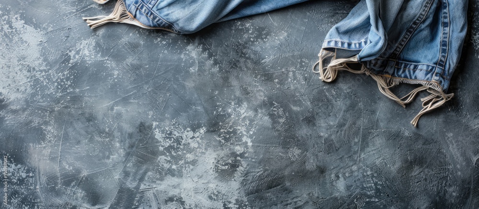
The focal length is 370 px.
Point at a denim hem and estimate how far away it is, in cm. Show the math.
Position in the image: (408, 71)
Endpoints: (363, 63), (448, 79)
Size in pixels = √((448 − 363)² + (79 − 63)²) = 86 px
Real size ≈ 17.0 cm
Distance from the camera = focal length × real size / size in pixels = 370 × 17.0 / 86 = 73.1 cm
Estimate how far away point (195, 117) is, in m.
0.753
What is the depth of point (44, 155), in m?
0.755
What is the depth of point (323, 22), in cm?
75.6
